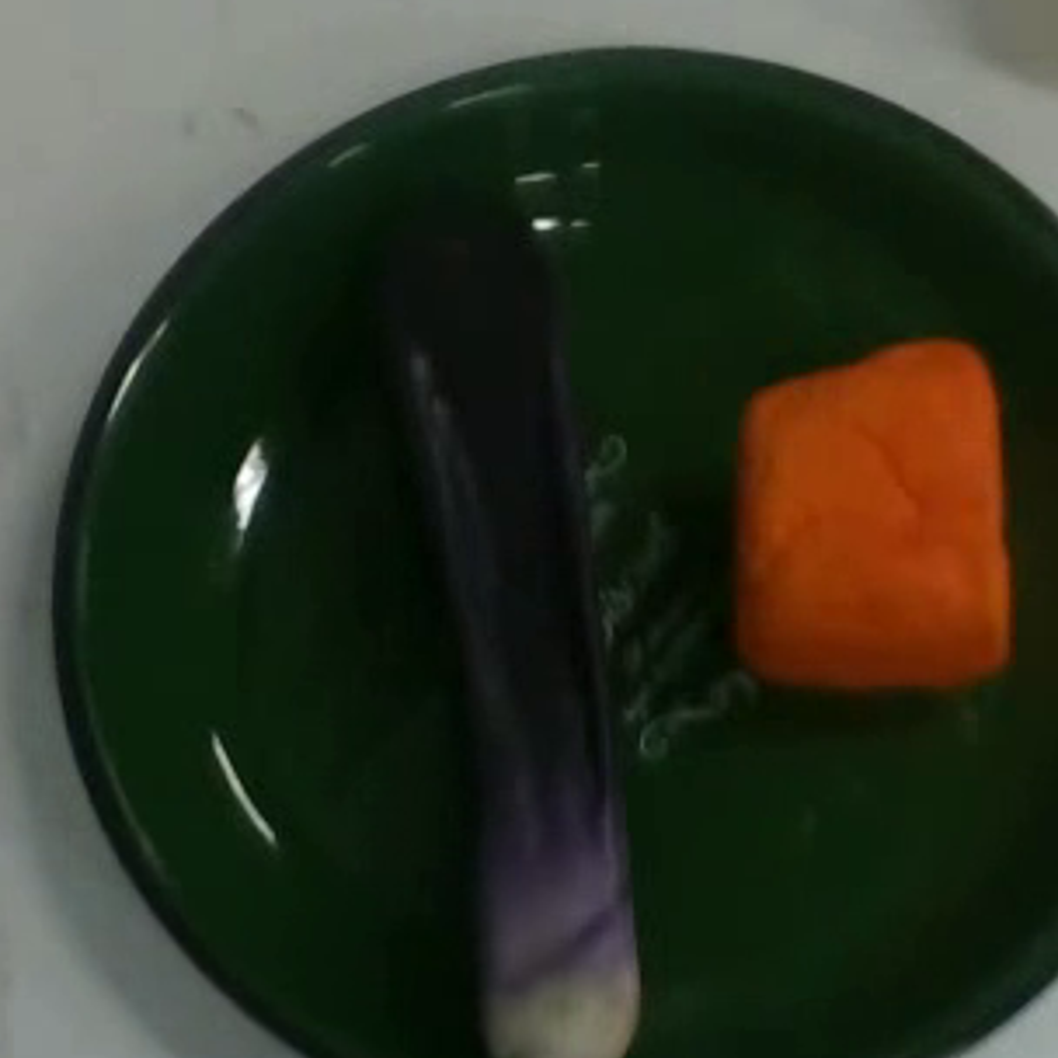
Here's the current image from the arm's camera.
What gripper opening do I need for the orange block? Answer: 1.9 in
Find the distance between the eggplant located at [516, 690] and the green plate located at [301, 530]. Answer: 3.0 in
